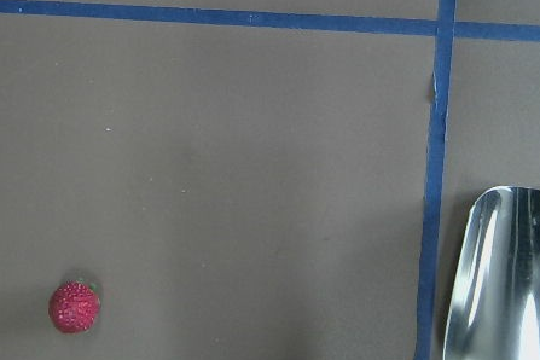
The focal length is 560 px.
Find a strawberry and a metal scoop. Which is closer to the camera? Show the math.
Strawberry: at (74, 306), depth ≈ 35.2 cm
Metal scoop: at (526, 288), depth ≈ 32.0 cm
Depths: 32.0 < 35.2
Closer to the camera: metal scoop
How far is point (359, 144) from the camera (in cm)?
35.3
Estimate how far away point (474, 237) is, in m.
0.33
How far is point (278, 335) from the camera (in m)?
0.35
